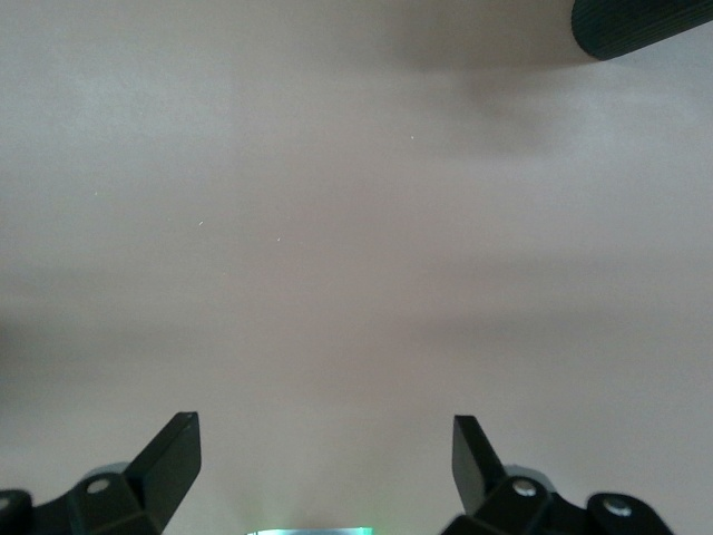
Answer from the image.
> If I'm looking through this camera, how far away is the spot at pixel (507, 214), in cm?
55.8 cm.
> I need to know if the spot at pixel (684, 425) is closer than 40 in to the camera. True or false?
True.
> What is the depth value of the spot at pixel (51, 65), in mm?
491 mm.
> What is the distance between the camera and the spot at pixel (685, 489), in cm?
67.5 cm.
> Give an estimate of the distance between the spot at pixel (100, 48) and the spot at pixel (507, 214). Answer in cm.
52.6 cm.
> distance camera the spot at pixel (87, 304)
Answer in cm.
56.0 cm.
